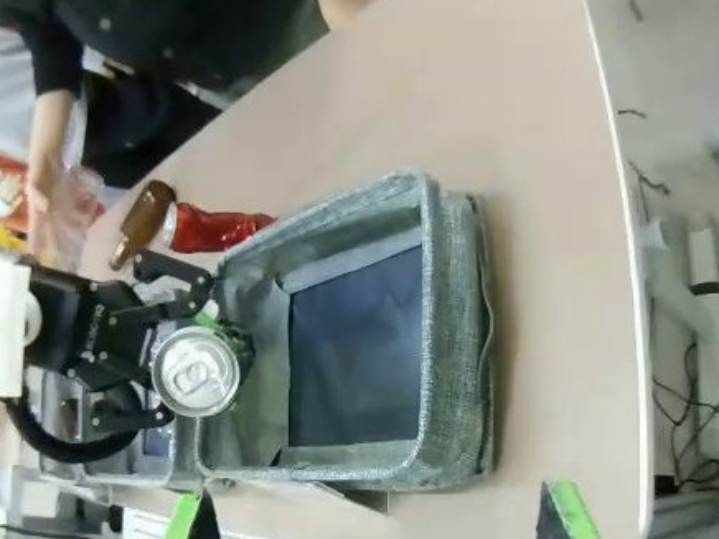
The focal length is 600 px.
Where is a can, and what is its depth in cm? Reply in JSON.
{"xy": [193, 365], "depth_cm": 35.8}
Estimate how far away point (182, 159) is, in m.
0.935
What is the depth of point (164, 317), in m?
0.403
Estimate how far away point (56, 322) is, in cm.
35.9
